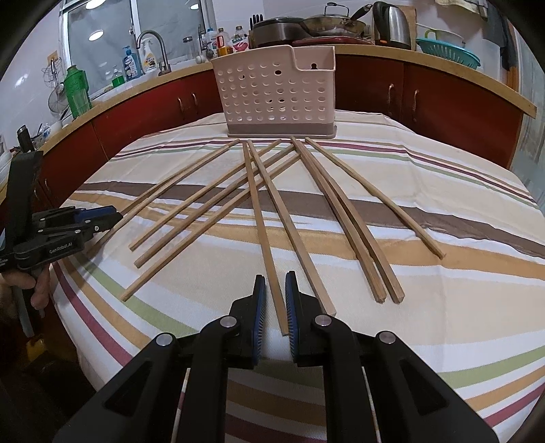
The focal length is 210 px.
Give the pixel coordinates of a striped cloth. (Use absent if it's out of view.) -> (425, 163)
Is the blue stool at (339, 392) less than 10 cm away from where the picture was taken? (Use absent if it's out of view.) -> absent
